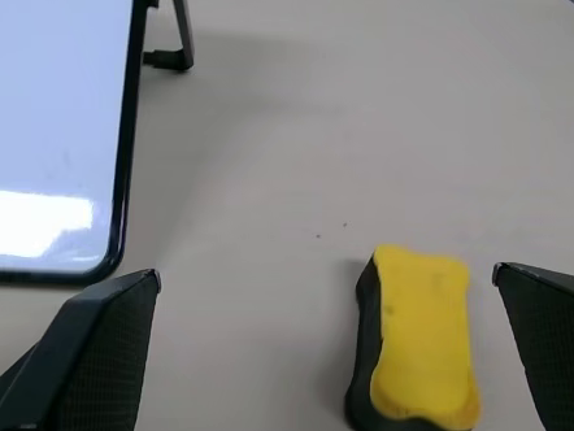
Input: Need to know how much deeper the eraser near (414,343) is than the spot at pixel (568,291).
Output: 8 centimeters
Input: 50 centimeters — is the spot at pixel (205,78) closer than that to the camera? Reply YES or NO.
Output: YES
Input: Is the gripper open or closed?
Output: It is open
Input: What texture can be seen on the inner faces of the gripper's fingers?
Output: A fine ridged grid
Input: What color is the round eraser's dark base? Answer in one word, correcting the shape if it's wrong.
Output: Rectangular
